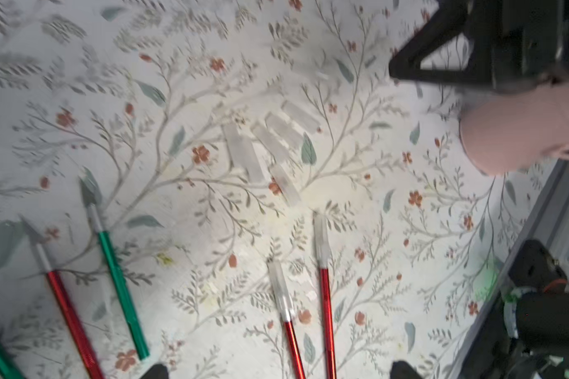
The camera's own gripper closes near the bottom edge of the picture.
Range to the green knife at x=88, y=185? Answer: about 0.218 meters
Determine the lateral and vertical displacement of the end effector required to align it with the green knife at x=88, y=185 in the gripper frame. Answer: left 0.147 meters, up 0.010 meters
